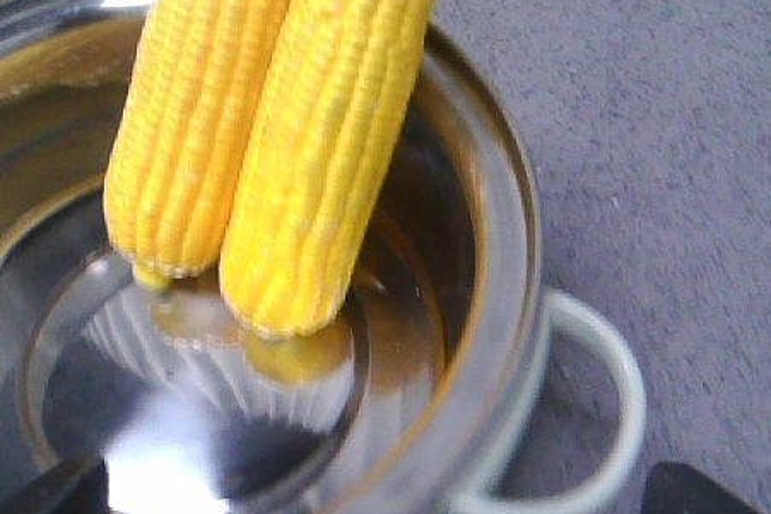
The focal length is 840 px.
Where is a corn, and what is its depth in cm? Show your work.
Location: (351, 46)
Opposite edges: (261, 104), (394, 143)
Apparent size = √((394 − 261)² + (143 − 104)²) = 139 px
Physical size ≈ 4.5 cm
Distance = focal length × physical size ÷ apparent size = 840 × 4.5 ÷ 139 = 27.2 cm
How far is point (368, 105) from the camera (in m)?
0.262
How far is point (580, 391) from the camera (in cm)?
37.3
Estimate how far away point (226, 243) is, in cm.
30.2
